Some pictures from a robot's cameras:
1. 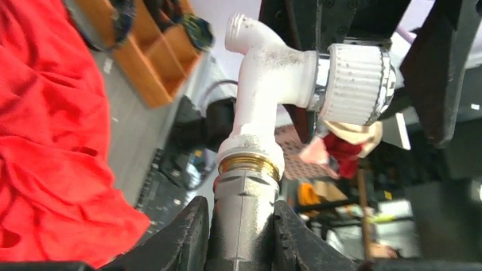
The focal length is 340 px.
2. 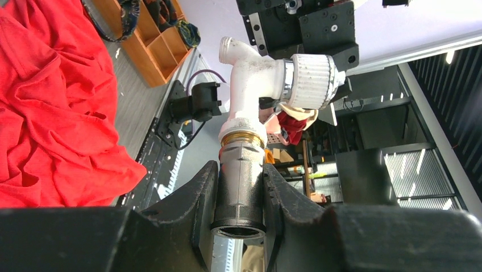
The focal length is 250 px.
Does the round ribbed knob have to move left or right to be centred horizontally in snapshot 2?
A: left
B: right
A

